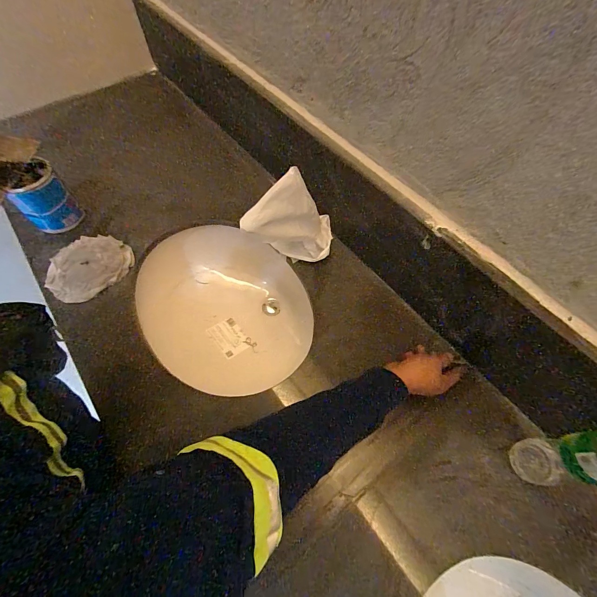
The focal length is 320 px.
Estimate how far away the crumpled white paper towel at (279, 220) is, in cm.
61.8
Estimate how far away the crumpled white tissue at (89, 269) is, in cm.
69.5
